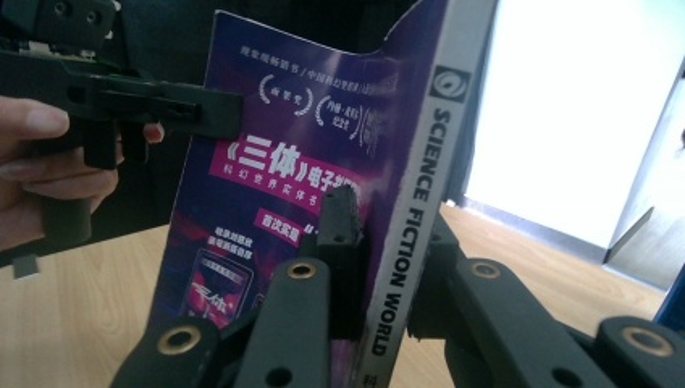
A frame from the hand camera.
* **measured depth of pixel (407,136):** 6 cm
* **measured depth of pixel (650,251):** 165 cm
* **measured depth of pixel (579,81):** 153 cm
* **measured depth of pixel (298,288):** 6 cm
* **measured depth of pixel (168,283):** 21 cm
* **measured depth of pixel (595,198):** 164 cm
